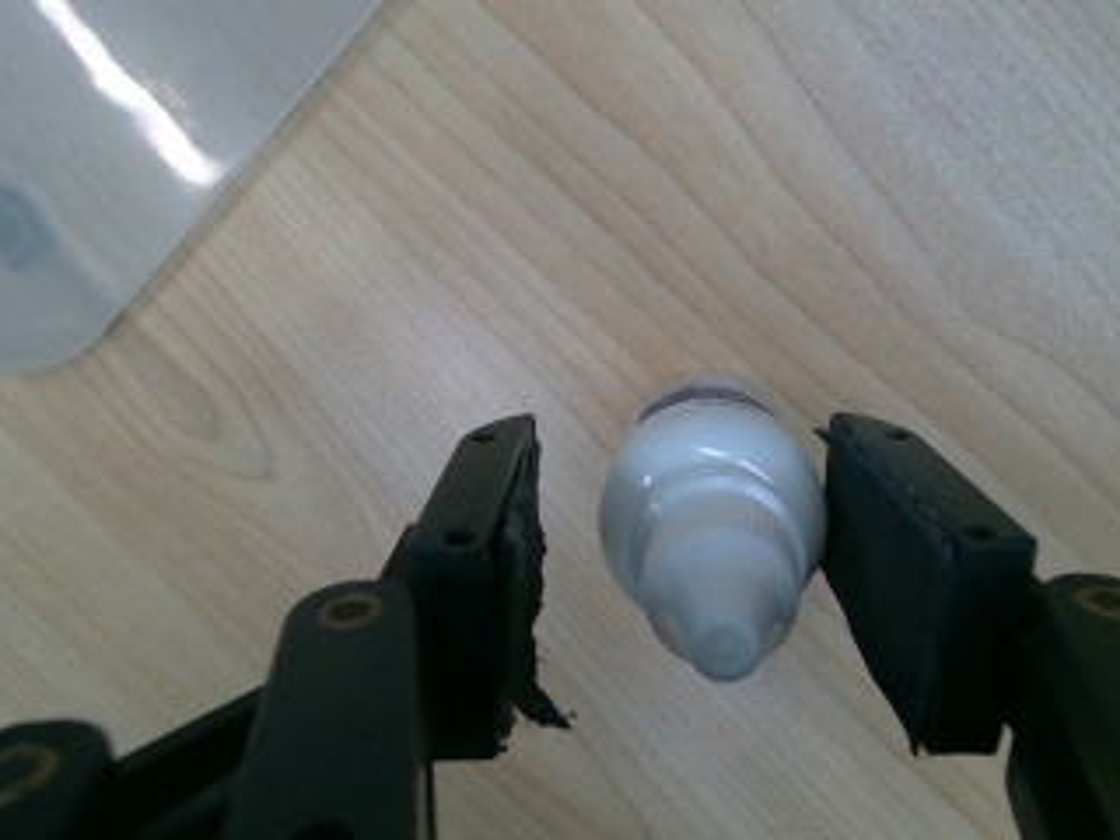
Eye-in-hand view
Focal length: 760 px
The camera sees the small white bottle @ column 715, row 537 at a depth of 7.4 centimetres.
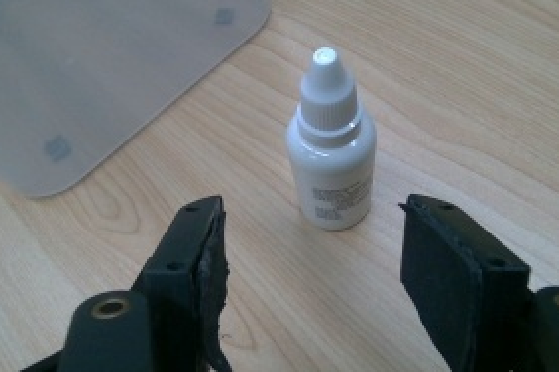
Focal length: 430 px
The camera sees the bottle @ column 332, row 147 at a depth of 13.5 centimetres.
